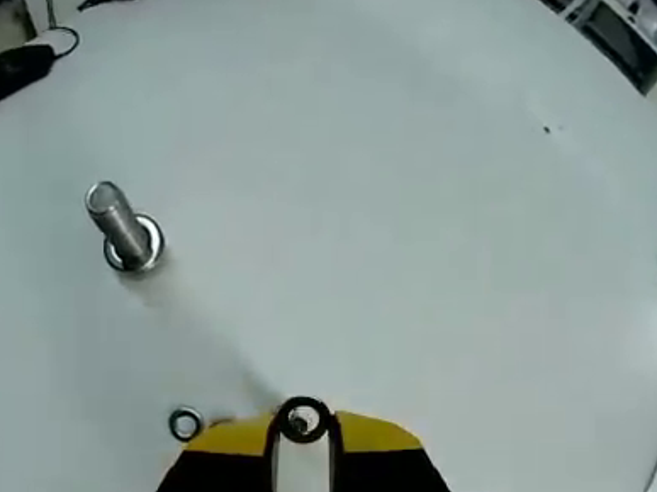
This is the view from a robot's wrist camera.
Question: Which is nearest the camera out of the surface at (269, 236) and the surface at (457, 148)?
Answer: The surface at (269, 236) sits closer.

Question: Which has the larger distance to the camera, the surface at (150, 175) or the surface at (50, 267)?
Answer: Farther: the surface at (150, 175)

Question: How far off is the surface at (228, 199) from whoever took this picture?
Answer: 22.6 centimetres, roughly.

